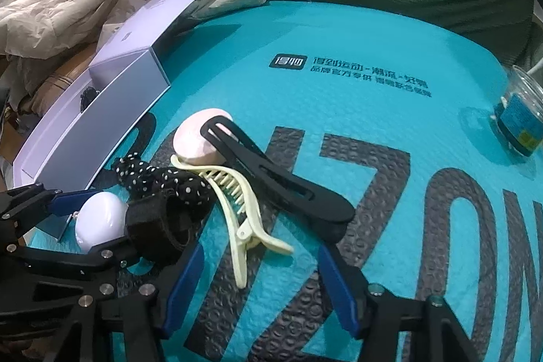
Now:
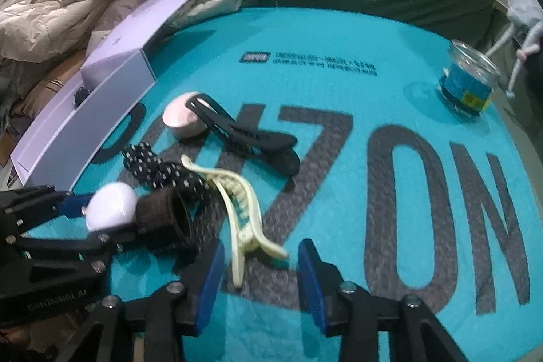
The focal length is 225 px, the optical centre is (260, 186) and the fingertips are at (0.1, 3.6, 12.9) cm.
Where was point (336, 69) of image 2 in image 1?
[385, 85]
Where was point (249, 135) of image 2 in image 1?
[284, 183]
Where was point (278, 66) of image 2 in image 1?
[317, 75]
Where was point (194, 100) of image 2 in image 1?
[212, 125]
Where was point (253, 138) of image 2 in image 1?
[289, 188]
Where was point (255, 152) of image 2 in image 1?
[291, 208]
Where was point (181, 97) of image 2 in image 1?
[197, 113]
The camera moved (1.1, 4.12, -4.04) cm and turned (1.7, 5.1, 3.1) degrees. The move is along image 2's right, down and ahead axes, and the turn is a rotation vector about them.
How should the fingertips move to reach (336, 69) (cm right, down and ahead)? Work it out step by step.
Match in image 1: (385, 85)
Lens distortion: noticeable, but triangulation still works here
With the camera's turn undone = (385, 85) rotated by (-1.7, -5.1, -3.1) degrees = (354, 91)
Shift in y = 91 - 69 = 22 px
Pixels from centre = 91 - 186 = -95 px
Depth = (focal length * move down - pixels from centre * move ahead) / shift = (225 * 4.12 - (-95) * (-4.04)) / 22 = (927 - 383.8) / 22 = 543.2 / 22 = 24.7 cm
Right of the camera ≈ 9.7 cm
Down from the camera ≈ -14.9 cm
From the fingertips = (right, down, depth) - fingertips = (9.7, -14.9, 24.7) - (0.1, 3.6, 12.9) = (9.6, -18.5, 11.8) cm
Between the fingers? no
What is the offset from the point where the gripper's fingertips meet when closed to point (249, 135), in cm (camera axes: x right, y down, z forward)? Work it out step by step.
Match in image 1: (284, 183)
Lens distortion: small
With the camera's turn undone = (284, 183) rotated by (-1.7, -5.1, -3.1) degrees = (264, 189)
Shift in y = 189 - 135 = 54 px
Pixels from centre = 189 - 186 = 3 px
Depth = (focal length * move down - pixels from centre * move ahead) / shift = (225 * 4.12 - 3 * (-4.04)) / 54 = (927 - (-12.12)) / 54 = 939.12 / 54 = 17.4 cm
Right of the camera = (x - centre x) * depth / focal length = (249 - 260) * 17.4 / 225 = -0.9 cm
Down from the camera = (y - centre y) * depth / focal length = (135 - 186) * 17.4 / 225 = -3.9 cm
From the fingertips = (right, down, depth) - fingertips = (-0.9, -3.9, 17.4) - (0.1, 3.6, 12.9) = (-1.0, -7.5, 4.5) cm
Between the fingers? no
